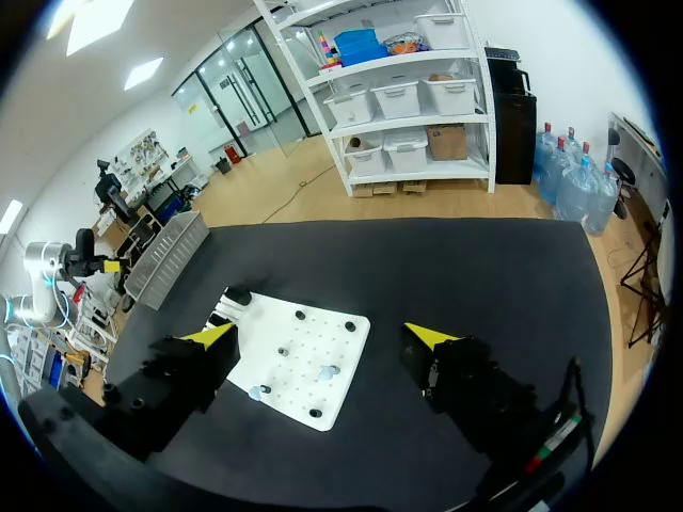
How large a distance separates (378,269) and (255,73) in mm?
3718

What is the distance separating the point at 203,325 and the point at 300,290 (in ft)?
0.745

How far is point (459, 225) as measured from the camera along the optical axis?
0.322 m

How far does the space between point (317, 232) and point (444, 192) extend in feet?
4.524

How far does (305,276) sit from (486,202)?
1448mm

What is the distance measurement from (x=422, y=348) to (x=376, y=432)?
7.50 inches

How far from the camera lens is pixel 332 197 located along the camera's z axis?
1929 mm

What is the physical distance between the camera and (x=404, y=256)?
326 millimetres

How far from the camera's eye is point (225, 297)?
37.9 cm

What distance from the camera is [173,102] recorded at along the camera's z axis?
3.086 m

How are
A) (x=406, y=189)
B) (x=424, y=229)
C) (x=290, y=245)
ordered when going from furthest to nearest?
(x=406, y=189) > (x=290, y=245) > (x=424, y=229)

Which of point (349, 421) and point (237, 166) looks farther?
point (237, 166)

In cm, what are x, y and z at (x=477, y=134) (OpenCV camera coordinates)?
(123.8, -94.5, 138.9)

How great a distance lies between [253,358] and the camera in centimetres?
29.7

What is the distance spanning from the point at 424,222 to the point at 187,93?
4.964m

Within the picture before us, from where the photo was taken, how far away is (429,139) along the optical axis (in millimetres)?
1344

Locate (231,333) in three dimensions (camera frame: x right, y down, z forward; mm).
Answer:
(-46, 40, 94)

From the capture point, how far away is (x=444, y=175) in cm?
134.3

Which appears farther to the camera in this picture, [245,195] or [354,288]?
[245,195]

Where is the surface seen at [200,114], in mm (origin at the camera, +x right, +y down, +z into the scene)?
(-2555, -2690, 3393)

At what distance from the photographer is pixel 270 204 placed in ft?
7.502

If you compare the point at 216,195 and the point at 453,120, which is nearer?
the point at 453,120

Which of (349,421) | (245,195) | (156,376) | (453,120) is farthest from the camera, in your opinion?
(245,195)
